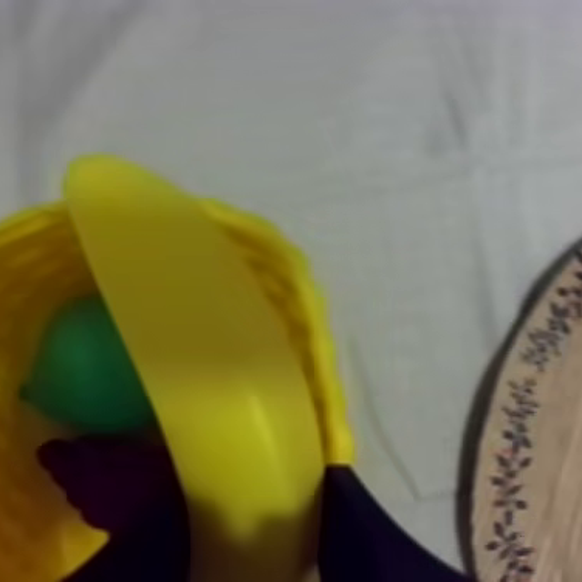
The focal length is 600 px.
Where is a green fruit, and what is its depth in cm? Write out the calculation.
Pixel: (82, 389)
Endpoints: (51, 321), (101, 432)
Span in the image = √((101 − 51)² + (432 − 321)²) = 122 px
Actual span ≈ 5.7 cm
Distance from the camera = focal length × actual span ÷ span in the image = 600 × 5.7 ÷ 122 = 28.0 cm
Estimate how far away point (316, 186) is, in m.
0.33
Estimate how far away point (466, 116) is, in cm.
32.1
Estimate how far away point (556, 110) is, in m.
0.32
